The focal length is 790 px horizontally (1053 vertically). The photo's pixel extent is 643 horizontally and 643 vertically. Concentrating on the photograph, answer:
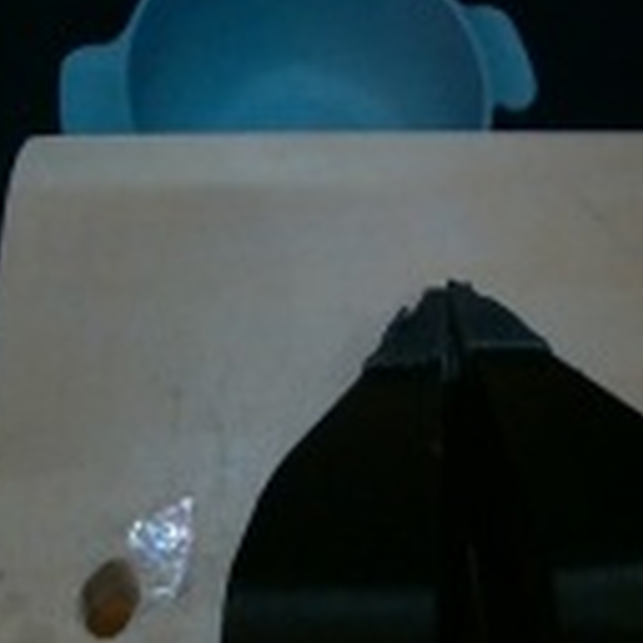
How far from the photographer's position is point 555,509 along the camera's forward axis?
0.081m

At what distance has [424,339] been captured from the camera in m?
0.121

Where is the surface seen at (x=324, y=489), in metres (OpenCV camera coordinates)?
(0.000, 0.014, 0.087)

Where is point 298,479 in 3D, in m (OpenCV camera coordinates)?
(-0.002, 0.013, 0.089)

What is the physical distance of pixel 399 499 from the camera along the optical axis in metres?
0.084

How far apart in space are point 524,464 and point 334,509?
0.074 ft

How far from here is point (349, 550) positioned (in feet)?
0.256

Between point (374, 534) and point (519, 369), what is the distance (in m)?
0.039

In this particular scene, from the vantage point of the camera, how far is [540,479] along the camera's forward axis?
0.282ft

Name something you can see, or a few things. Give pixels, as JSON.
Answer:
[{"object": "blue-grey bowl", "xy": [293, 32]}]

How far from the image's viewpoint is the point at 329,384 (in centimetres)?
14.1

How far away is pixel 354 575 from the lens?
0.247ft

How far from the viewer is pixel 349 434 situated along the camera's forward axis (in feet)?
0.319
